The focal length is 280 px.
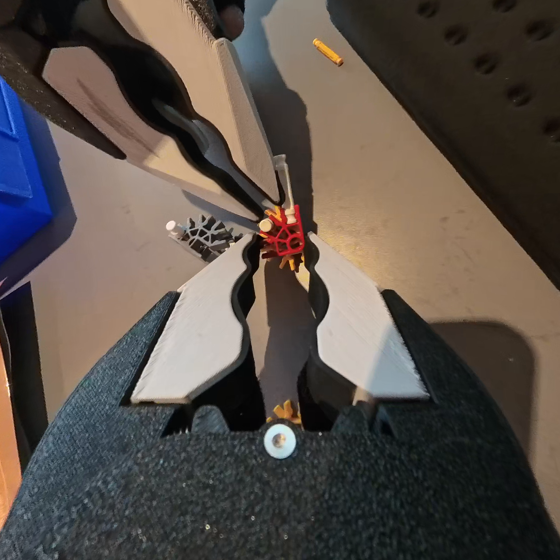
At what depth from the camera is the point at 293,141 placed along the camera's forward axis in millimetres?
168

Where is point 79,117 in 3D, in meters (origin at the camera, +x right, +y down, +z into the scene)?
(-0.084, -0.069, 0.114)

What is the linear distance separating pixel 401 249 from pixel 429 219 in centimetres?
2.0

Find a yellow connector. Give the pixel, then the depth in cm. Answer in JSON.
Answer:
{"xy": [290, 262], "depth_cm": 14.9}

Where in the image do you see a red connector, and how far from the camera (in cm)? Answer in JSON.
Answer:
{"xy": [286, 237], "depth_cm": 13.9}

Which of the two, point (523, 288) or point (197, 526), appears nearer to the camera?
point (197, 526)

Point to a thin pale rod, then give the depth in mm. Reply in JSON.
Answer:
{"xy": [290, 193], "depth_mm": 135}

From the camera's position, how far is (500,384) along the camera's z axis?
0.121 metres

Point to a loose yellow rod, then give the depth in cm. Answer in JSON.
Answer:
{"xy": [327, 52], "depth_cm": 16.2}

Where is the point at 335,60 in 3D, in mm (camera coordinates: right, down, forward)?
(34, -134, 160)

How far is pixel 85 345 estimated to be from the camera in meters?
0.204

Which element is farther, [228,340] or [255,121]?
[255,121]

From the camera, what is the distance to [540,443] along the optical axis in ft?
0.376

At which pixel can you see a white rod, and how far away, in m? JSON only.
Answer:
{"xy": [173, 228], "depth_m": 0.150}

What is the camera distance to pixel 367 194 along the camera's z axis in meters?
0.149

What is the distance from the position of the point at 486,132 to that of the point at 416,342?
105 mm

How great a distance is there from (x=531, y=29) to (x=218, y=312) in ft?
0.585

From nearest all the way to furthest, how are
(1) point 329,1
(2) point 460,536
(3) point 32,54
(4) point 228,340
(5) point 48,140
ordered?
(2) point 460,536 → (4) point 228,340 → (3) point 32,54 → (1) point 329,1 → (5) point 48,140

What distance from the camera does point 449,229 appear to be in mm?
134

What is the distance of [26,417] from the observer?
0.706 feet

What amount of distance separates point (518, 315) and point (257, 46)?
0.227 m

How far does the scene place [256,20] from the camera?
18.8 centimetres
